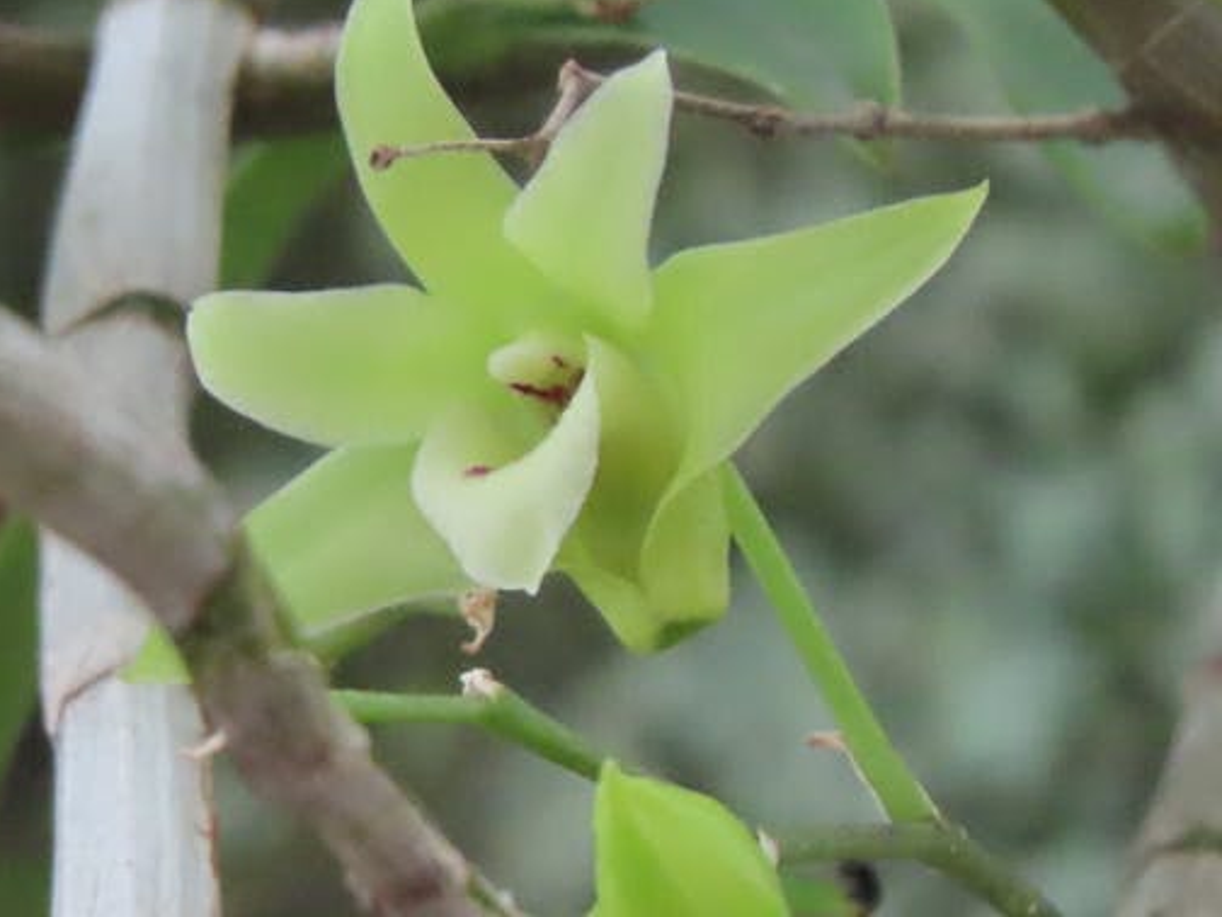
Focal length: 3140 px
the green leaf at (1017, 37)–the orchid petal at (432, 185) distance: 5.7 cm
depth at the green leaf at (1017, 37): 15.9 cm
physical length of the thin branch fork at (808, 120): 3.0 cm
